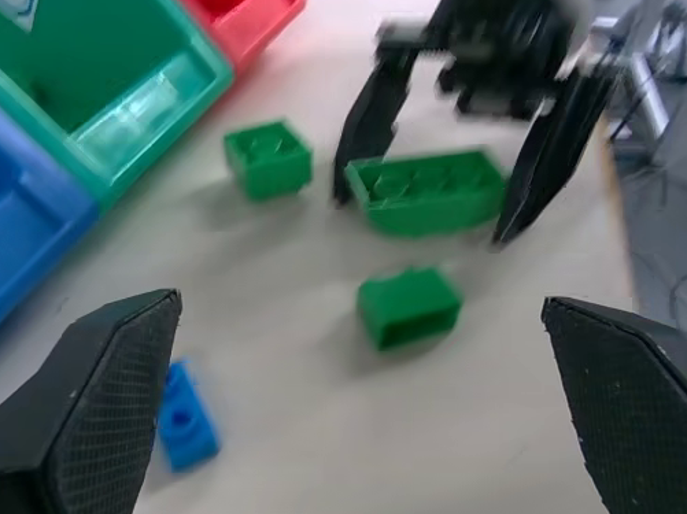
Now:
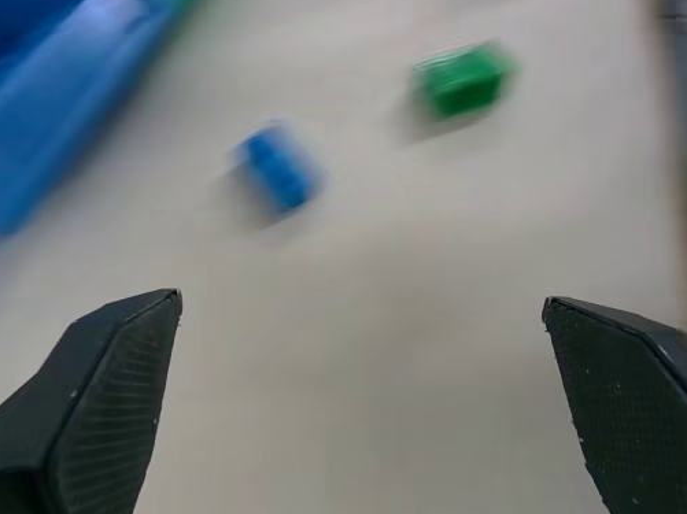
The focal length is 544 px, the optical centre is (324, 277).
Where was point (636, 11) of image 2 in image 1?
[605, 215]
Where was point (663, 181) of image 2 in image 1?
hidden
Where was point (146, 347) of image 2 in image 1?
on the gripper
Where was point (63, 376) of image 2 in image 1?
on the gripper
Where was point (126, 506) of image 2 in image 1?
on the gripper
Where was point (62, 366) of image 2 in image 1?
on the gripper
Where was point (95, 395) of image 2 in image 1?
on the gripper
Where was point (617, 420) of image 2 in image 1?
on the gripper
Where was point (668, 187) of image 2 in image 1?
hidden
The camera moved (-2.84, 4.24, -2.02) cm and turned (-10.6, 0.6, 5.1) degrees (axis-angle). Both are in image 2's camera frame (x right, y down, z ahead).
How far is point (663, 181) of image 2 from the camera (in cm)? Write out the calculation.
In image 1: hidden, so can't triangulate
Depth by eye ≈ 18.1 cm
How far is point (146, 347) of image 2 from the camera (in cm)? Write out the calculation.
In image 1: it moves with the camera, so can't triangulate
Depth by eye ≈ 8.2 cm
